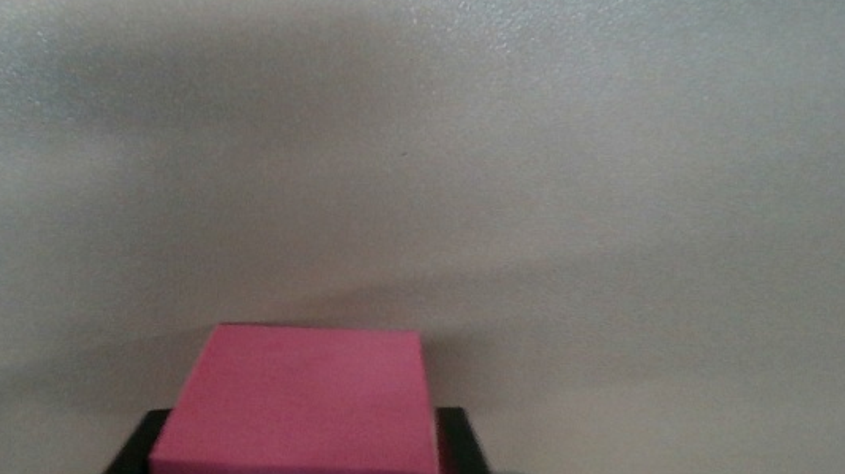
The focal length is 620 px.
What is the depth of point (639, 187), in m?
0.163
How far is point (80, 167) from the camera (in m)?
0.166
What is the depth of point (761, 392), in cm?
18.1
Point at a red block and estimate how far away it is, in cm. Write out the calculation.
Location: (292, 458)
Edges: (151, 454), (435, 454)
Apparent span = 435 − 151 = 284 px
True span ≈ 5.9 cm
Distance = focal length × true span ÷ apparent span = 620 × 5.9 ÷ 284 = 12.9 cm
